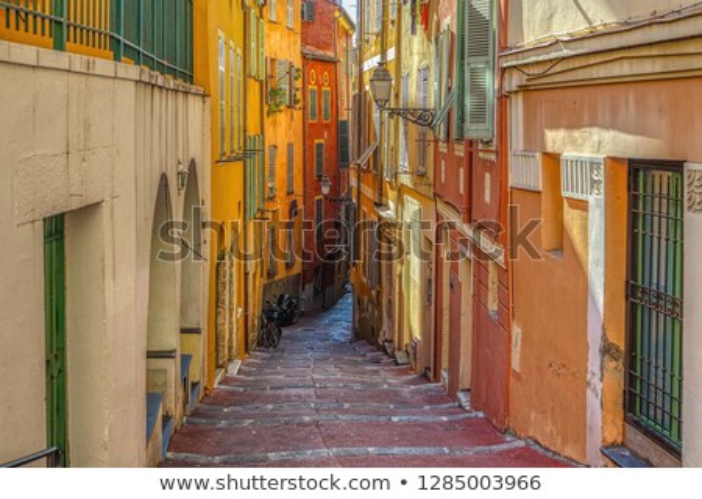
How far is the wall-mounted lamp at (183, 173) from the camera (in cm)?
1212.5
